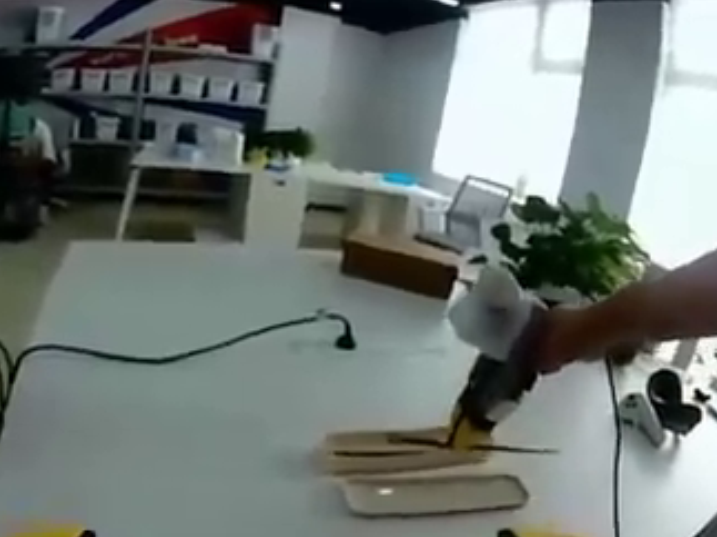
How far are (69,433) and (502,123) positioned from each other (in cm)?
427.6

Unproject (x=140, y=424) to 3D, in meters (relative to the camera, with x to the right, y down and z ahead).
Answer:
(-0.261, 0.185, 0.499)

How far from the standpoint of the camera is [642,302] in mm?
362

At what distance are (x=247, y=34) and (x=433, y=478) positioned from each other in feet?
20.096

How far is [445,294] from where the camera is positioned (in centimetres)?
121.0

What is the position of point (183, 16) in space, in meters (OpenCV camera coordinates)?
(-2.139, -3.300, 5.107)

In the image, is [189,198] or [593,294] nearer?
[593,294]

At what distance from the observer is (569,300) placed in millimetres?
1123

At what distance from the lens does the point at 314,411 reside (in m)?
0.615

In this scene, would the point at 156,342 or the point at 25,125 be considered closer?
the point at 156,342

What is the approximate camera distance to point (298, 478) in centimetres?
48.1

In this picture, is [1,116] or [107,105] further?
[107,105]

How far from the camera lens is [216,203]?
500.7 cm

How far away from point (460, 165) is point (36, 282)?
3898 millimetres

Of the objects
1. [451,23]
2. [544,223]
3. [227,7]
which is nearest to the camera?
[544,223]

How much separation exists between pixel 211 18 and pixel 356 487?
6.181 m

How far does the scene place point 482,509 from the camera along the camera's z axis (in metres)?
0.483

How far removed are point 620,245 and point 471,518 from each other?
90.4cm

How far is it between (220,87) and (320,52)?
4.614 feet

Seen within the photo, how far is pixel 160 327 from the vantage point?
0.745 metres

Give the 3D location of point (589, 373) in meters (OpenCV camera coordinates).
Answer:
(0.518, 0.219, 0.935)

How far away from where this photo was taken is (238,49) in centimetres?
545.5

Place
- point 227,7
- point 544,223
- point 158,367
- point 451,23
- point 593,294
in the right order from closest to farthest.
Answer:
point 158,367 → point 593,294 → point 544,223 → point 451,23 → point 227,7
